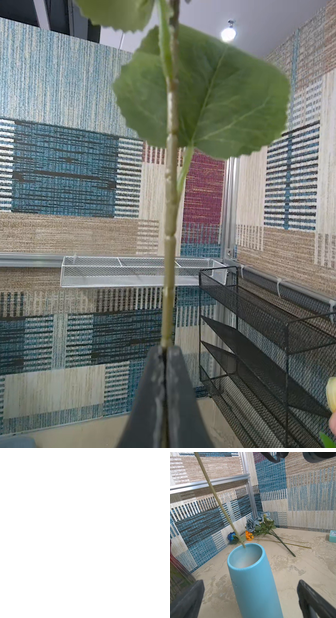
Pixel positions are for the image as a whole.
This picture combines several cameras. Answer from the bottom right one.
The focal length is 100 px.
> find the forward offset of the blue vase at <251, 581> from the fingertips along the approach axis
3.8 cm.
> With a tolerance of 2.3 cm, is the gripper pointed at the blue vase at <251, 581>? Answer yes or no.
No.
